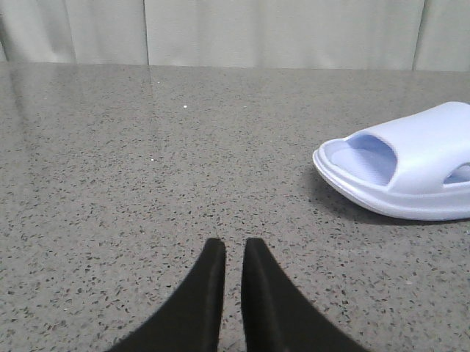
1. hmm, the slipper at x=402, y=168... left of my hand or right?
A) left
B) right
B) right
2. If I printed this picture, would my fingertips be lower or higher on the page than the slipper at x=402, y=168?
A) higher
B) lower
B) lower
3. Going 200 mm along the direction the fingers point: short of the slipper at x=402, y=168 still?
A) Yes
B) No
B) No
